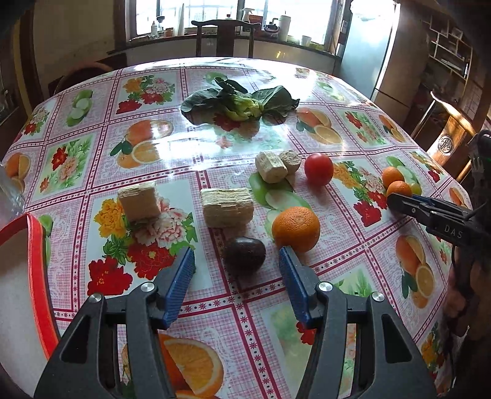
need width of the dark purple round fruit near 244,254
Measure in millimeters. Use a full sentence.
The dark purple round fruit near 244,254 is roughly 27 millimeters across.
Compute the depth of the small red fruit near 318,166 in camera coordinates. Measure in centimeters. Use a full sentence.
The small red fruit near 318,166 sits 16.5 centimeters from the camera.
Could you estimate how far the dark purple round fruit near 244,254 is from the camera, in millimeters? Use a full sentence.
Seen from the camera, the dark purple round fruit near 244,254 lies at a depth of 111 millimeters.
